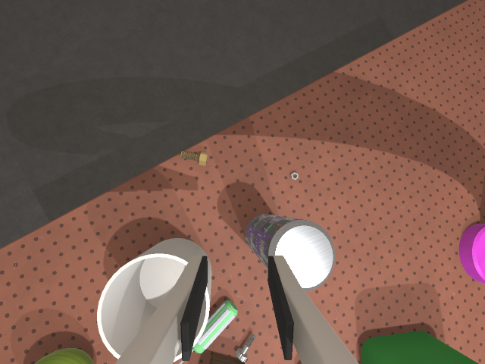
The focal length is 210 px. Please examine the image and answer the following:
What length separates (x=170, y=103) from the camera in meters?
1.08

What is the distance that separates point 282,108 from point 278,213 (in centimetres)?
15.4

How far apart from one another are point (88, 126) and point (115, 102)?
6.69 inches

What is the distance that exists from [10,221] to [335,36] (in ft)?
6.23

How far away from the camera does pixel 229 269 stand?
0.28 meters

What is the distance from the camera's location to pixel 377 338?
28.9cm

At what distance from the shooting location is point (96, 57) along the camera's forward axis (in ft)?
3.49

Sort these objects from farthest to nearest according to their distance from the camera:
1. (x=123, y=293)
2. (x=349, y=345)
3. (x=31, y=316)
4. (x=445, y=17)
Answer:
(x=445, y=17)
(x=349, y=345)
(x=31, y=316)
(x=123, y=293)

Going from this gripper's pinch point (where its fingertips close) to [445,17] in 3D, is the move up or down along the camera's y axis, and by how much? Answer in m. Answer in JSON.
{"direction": "up", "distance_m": 0.332}

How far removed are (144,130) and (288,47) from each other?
91.5 centimetres

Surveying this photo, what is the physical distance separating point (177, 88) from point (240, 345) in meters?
1.12

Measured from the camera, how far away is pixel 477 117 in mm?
357

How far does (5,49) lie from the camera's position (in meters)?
1.01

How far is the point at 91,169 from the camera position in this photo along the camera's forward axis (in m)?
1.00

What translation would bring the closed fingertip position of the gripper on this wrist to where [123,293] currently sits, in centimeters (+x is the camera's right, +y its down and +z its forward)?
(-11.8, 7.0, 11.0)

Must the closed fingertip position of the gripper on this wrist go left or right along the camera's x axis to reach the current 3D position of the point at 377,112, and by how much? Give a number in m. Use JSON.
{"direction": "right", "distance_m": 0.213}

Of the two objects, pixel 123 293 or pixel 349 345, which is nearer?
pixel 123 293

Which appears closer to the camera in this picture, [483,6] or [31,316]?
[31,316]

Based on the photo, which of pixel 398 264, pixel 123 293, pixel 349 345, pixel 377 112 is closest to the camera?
pixel 123 293

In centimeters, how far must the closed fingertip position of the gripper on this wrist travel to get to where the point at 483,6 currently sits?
63.6

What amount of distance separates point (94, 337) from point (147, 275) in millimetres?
90

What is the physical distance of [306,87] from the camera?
0.32 m

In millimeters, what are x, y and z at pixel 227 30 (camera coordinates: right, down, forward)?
(-81, -833, 1168)

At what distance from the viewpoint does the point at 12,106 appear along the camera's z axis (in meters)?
0.99

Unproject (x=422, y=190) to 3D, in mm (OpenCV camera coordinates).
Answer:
(277, 13, 328)

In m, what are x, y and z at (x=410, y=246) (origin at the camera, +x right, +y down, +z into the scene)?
(0.248, 0.095, 0.315)
